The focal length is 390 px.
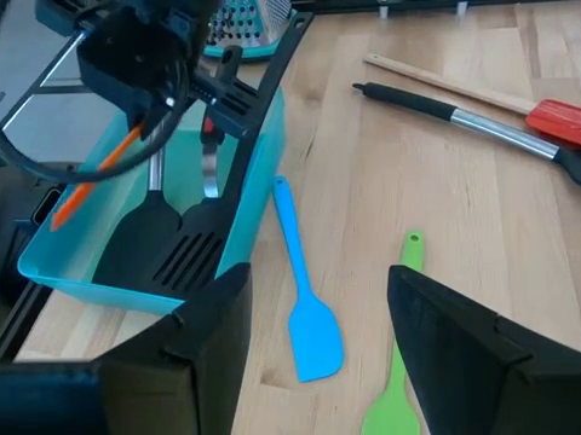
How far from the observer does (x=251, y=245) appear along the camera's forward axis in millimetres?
378

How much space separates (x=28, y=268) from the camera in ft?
1.141

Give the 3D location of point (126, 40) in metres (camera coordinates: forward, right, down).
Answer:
(0.262, -0.111, -0.120)

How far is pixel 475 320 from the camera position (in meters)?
0.072

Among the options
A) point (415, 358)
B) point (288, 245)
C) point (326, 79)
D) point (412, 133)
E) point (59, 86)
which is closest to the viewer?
point (415, 358)

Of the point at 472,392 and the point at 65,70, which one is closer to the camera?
the point at 472,392

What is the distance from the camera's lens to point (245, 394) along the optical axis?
0.307 m

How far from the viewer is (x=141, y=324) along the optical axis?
35.6 centimetres

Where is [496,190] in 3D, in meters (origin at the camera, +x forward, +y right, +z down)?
(0.374, 0.197, -0.026)

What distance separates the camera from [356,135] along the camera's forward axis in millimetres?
446

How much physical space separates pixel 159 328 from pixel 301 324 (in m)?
0.270

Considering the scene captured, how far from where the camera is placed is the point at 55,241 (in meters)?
0.379

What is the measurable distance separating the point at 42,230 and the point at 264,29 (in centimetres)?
36.9

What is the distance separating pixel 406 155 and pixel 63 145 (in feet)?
6.363

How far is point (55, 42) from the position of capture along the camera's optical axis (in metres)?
2.550

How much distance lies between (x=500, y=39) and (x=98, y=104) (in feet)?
6.695

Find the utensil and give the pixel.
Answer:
(76,201)

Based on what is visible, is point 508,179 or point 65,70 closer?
point 508,179
